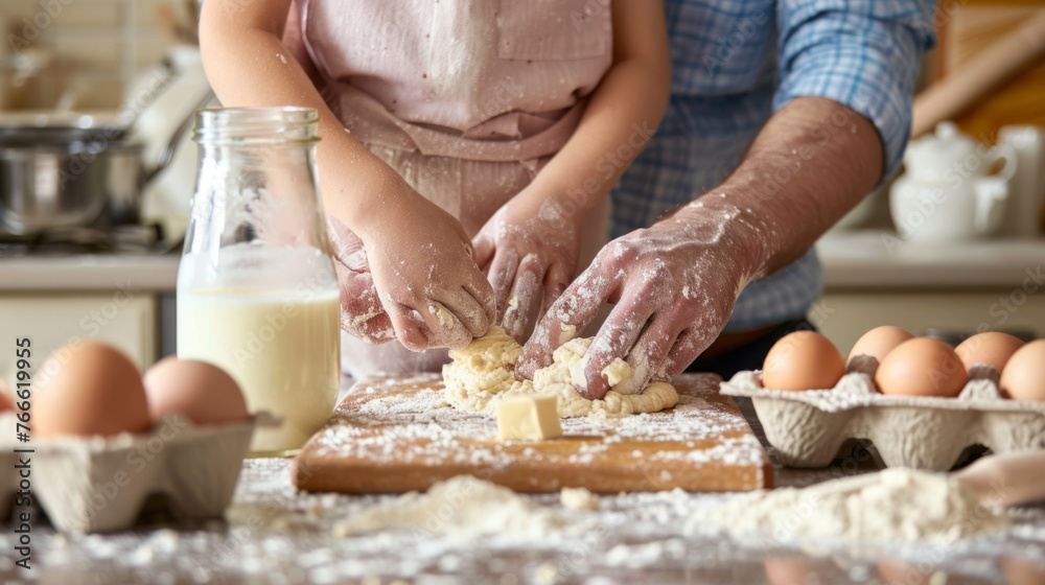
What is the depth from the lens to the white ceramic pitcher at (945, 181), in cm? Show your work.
Opposite edges: (890, 188), (1009, 188)
Real size across the line of sight: about 29.2 cm
Size in pixels = 1009 - 890 = 119 px
Focal length: about 990 px
Distance from the camera = focal length * real size / size in pixels = 990 * 29.2 / 119 = 242.9 cm
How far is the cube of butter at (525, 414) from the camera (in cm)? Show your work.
Opposite edges: (496, 417), (560, 417)
Real size across the line of sight: about 4.9 cm
Size in pixels = 560 - 496 = 64 px
Distance from the camera = focal length * real size / size in pixels = 990 * 4.9 / 64 = 75.8 cm
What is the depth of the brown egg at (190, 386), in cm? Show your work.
Opposite edges: (143, 384), (244, 397)
Real size across the line of sight: about 6.3 cm
Size in pixels = sqrt((244 - 143)^2 + (397 - 384)^2) = 102 px
Distance from the camera = focal length * real size / size in pixels = 990 * 6.3 / 102 = 61.1 cm
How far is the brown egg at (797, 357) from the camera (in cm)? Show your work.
Opposite edges: (763, 364), (845, 364)
Real size across the line of sight: about 6.1 cm
Size in pixels = 845 - 763 = 82 px
Distance from the camera = focal length * real size / size in pixels = 990 * 6.1 / 82 = 73.6 cm
